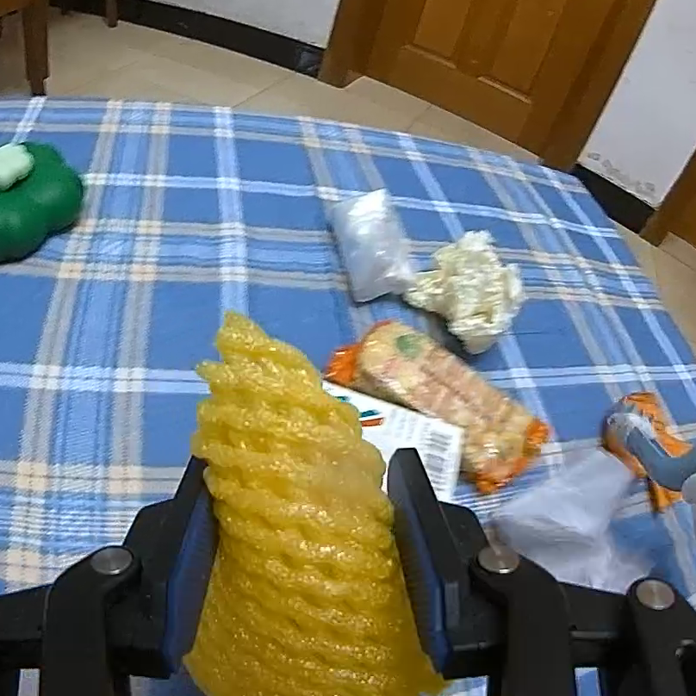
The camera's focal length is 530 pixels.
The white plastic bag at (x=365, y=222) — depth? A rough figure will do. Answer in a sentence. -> The distance between the lens and the white plastic bag at (x=365, y=222) is 11 inches.
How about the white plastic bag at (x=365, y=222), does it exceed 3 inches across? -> No.
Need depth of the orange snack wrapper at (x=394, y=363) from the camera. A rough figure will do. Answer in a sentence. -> The distance between the camera and the orange snack wrapper at (x=394, y=363) comes out to 9 inches.
